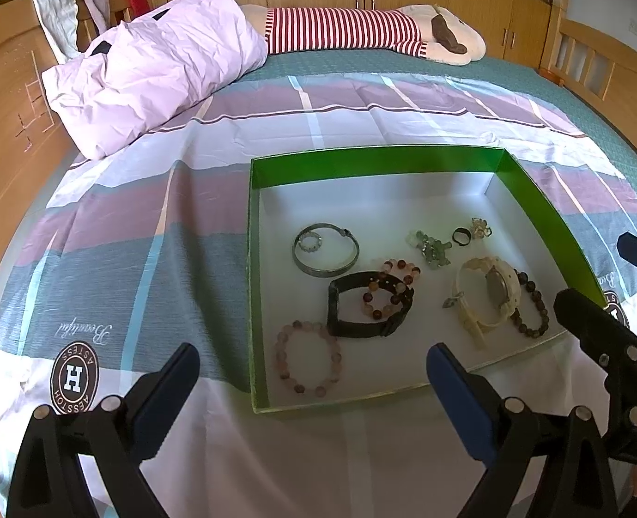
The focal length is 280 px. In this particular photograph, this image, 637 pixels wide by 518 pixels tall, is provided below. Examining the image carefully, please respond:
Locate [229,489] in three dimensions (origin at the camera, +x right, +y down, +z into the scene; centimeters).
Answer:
(-6.1, 15.9, 14.1)

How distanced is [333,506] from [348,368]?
0.345 feet

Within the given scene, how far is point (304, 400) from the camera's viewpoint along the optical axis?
18.2cm

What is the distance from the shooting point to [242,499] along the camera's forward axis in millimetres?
137

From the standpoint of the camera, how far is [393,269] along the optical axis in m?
0.241

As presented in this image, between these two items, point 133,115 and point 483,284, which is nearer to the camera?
point 483,284

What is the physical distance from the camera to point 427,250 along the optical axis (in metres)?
0.252

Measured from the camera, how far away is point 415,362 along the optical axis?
0.197 m

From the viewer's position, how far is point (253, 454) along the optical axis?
158 millimetres

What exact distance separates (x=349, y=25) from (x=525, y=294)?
90.3cm

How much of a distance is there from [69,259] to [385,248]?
384 millimetres

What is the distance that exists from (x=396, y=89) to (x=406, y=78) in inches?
3.32

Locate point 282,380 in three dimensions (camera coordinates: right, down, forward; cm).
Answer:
(-2.6, 8.7, 19.1)

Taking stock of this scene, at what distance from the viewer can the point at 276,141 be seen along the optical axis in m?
0.378

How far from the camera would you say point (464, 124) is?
1.366 feet

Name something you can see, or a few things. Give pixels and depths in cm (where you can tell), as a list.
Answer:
- striped sheet (127, 267): 25.5 cm
- green-walled box (377, 163): 25.3 cm
- pink bead bracelet (308, 364)
- pink pillow (150, 78): 39.4 cm
- black watch (370, 311): 22.1 cm
- silver bangle (326, 256)

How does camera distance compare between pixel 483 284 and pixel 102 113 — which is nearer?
pixel 483 284

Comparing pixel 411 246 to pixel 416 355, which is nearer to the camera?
pixel 416 355
